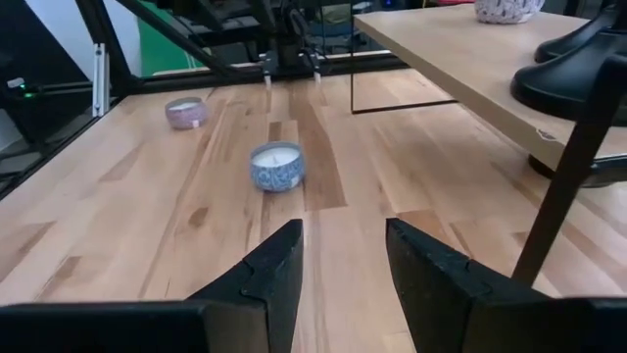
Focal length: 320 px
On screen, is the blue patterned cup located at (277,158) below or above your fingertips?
In the photo, the blue patterned cup located at (277,158) is above the fingertips.
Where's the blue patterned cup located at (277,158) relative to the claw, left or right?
Pretty sure it's left.
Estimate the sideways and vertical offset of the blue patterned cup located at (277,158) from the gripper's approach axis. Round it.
It's 2 in left and 2 in down in the gripper's frame.
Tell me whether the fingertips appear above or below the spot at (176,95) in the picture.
The fingertips appear below the spot at (176,95) in the picture.
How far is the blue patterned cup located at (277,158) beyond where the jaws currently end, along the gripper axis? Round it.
10 in forward.
